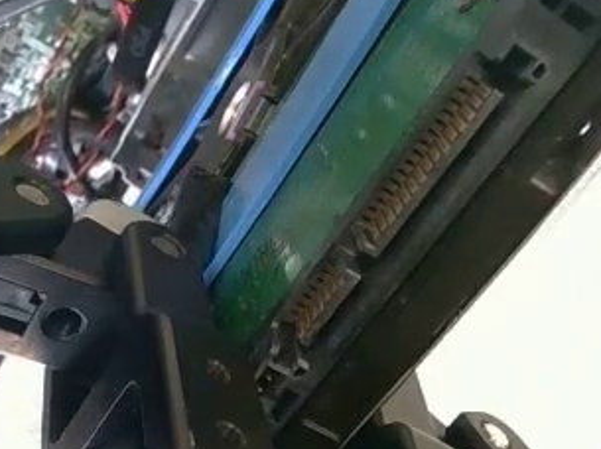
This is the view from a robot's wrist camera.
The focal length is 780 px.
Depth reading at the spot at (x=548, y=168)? 95mm
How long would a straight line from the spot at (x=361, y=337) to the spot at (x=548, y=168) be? 32mm
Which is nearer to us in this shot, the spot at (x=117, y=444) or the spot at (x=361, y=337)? the spot at (x=117, y=444)
